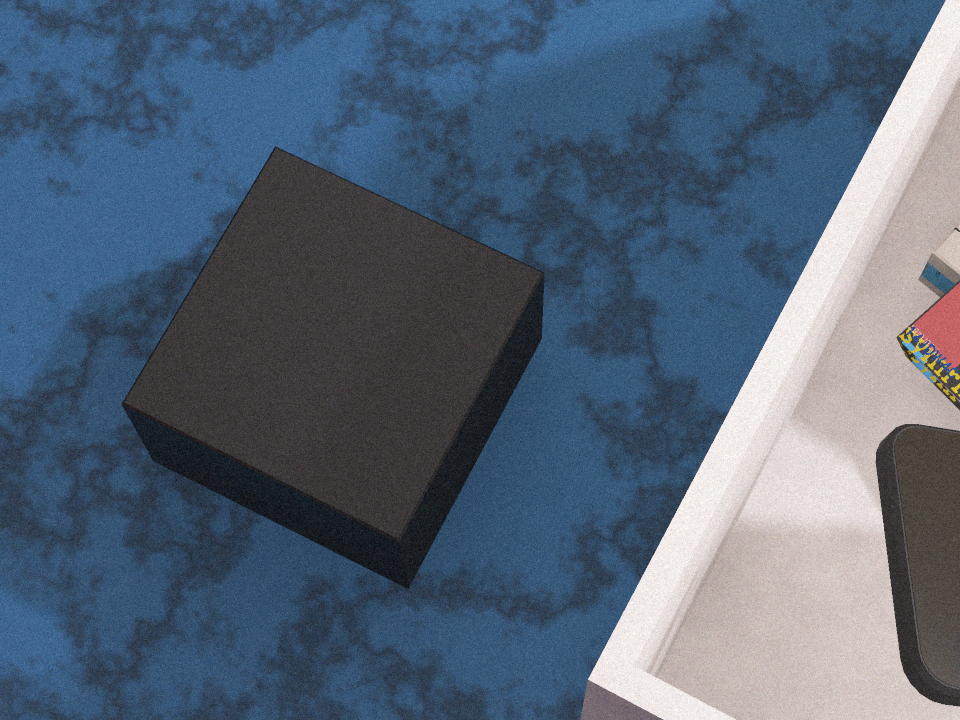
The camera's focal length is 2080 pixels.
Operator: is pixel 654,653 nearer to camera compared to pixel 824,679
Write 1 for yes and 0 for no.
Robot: 1
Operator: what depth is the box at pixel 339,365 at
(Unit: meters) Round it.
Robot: 0.67
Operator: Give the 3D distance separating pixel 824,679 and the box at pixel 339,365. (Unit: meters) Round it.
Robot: 0.19
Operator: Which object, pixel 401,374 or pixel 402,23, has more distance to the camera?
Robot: pixel 402,23
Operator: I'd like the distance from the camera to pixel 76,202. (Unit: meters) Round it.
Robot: 0.76
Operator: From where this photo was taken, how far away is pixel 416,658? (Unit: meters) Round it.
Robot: 0.70
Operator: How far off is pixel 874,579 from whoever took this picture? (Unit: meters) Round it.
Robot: 0.70
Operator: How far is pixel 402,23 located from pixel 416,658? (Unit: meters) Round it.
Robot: 0.24
